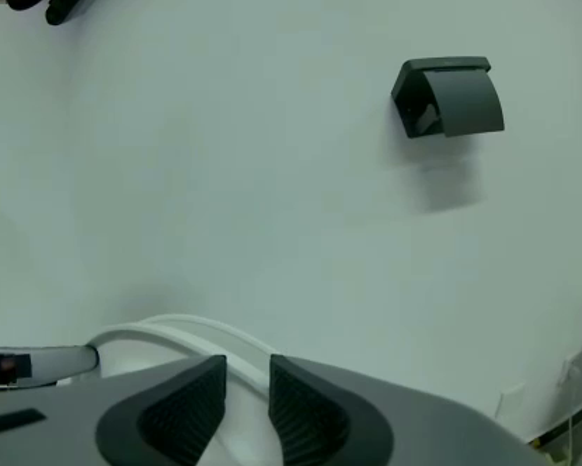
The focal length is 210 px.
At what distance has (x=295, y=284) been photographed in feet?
1.37

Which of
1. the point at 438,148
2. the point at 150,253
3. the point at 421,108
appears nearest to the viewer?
the point at 421,108

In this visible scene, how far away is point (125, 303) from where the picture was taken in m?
0.50

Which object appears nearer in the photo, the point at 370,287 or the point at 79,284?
the point at 370,287

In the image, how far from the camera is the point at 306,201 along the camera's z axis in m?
0.41

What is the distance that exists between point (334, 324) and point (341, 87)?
1.560 ft

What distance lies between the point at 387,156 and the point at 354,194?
0.10 m

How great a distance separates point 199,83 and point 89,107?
20.99 inches

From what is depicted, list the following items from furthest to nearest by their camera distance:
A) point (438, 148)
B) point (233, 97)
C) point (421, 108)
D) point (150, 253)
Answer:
point (150, 253)
point (233, 97)
point (438, 148)
point (421, 108)

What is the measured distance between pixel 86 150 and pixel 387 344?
3.481 ft

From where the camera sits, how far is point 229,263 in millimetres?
440

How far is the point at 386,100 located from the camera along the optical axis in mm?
380

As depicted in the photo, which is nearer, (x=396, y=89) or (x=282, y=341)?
(x=396, y=89)

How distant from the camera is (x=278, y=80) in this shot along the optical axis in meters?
0.41

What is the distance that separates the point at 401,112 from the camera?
1.218 feet

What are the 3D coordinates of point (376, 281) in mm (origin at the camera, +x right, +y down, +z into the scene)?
(164, 89, 392)

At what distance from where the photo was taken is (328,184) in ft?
1.32

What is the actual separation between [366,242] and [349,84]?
31.4 centimetres

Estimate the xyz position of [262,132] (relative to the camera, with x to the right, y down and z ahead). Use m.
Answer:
(-0.053, -0.209, 0.420)

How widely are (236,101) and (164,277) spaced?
45.9cm

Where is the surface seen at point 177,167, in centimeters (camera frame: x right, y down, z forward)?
(-26.7, -16.3, 45.6)

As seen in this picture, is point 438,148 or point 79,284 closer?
point 438,148

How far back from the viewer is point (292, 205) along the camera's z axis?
16.37 inches
